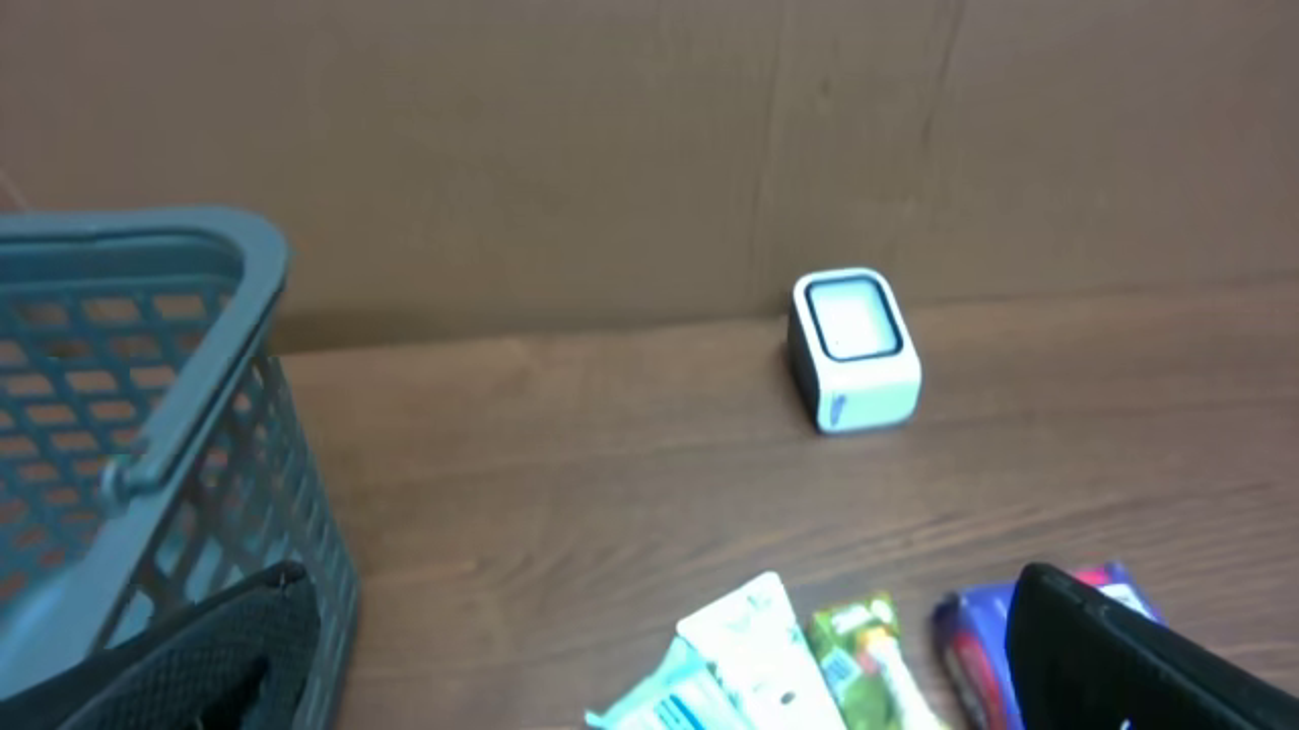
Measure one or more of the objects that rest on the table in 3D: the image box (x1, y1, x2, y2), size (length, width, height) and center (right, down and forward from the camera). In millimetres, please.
white cube device: [788, 268, 921, 434], [112, 97, 90], [171, -7, 580] mm

